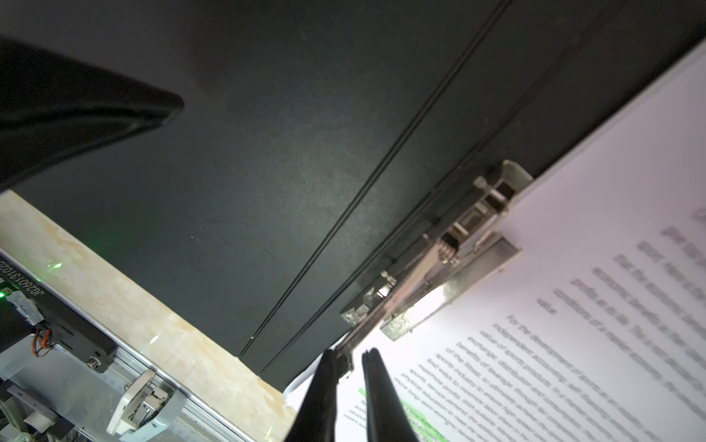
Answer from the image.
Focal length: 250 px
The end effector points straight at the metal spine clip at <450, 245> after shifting 1.5 inches right and 1.6 inches up.
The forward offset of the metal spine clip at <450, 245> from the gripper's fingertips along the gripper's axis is 0.5 inches.
